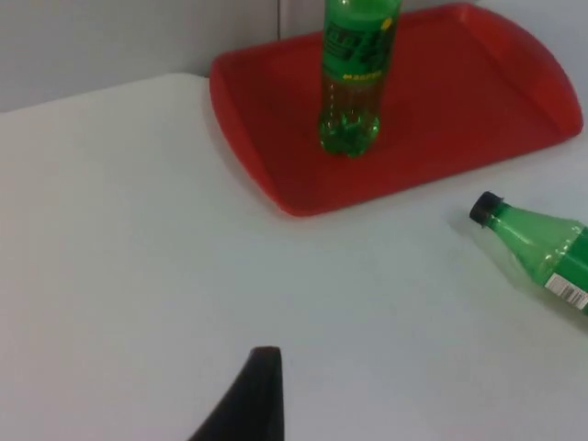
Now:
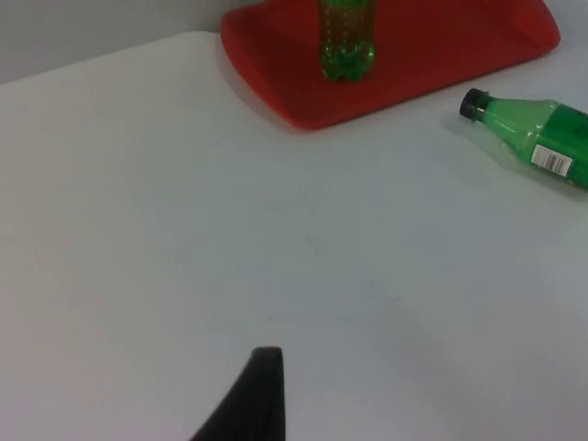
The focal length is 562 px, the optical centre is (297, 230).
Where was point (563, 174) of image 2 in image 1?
[579, 307]
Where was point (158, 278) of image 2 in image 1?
[113, 401]
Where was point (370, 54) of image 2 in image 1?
[374, 128]
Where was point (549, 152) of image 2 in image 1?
[567, 283]
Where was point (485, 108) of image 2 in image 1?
[498, 216]
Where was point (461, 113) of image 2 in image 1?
[471, 216]
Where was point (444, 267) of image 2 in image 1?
[440, 413]
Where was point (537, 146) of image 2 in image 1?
[555, 275]
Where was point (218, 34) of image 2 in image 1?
[207, 80]
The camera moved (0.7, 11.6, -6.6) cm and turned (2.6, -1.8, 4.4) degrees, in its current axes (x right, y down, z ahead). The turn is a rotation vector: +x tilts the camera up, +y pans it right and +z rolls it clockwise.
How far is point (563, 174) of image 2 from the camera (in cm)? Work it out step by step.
In image 1: (579, 307)
Lens distortion: small
Corrected for the turn = (579, 307) rotated by (-2.6, 1.8, -4.4) degrees = (610, 312)
Parallax in y = 312 - 174 = 138 px
Pixels from centre = 312 - 230 = 82 px
Depth = (focal length × move down - pixels from centre × move ahead) / parallax = (562 × 11.6 - 82 × (-6.6)) / 138 = (6519.2 - (-541.2)) / 138 = 7060.4 / 138 = 51.2 cm
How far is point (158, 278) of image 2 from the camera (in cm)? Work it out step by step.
In image 1: (113, 401)
Lens distortion: small
Corrected for the turn = (113, 401) rotated by (-2.6, 1.8, -4.4) degrees = (144, 441)
Parallax in y = 441 - 278 = 163 px
Pixels from centre = 441 - 230 = 211 px
Depth = (focal length × move down - pixels from centre × move ahead) / parallax = (562 × 11.6 - 211 × (-6.6)) / 163 = (6519.2 - (-1392.6)) / 163 = 7911.8 / 163 = 48.5 cm
